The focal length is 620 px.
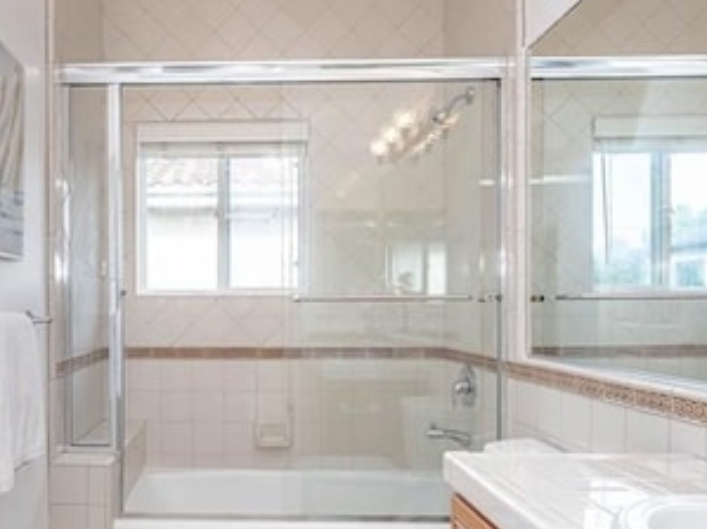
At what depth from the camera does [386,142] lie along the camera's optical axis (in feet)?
9.39

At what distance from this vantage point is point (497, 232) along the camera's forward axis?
2539 mm

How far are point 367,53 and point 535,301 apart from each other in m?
1.64

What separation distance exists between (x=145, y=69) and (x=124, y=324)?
104 cm

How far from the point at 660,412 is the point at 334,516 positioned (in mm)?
1320

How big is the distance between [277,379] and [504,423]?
105 centimetres

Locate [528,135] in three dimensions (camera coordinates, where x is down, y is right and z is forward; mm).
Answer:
(-433, 563, 2366)

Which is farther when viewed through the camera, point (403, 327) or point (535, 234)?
point (403, 327)

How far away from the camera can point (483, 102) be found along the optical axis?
2606mm

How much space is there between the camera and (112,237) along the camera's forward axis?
244 cm

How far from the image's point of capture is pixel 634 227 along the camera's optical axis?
1.81 m

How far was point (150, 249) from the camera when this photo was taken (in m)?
3.03

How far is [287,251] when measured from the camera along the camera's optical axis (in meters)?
2.96

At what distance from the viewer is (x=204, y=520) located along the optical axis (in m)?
2.18

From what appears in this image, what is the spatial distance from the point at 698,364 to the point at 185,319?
2170 mm

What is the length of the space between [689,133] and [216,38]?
225 cm

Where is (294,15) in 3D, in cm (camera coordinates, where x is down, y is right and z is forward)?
(-124, -34, 321)

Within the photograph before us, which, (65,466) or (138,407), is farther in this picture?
(138,407)

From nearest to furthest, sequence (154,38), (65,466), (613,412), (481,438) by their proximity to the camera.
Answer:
(613,412)
(65,466)
(481,438)
(154,38)

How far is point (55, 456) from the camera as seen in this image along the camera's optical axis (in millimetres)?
2032

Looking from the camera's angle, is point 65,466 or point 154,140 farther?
point 154,140

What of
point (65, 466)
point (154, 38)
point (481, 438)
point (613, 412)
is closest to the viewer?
point (613, 412)

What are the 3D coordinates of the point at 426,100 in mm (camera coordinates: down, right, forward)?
(-669, 260, 2750)
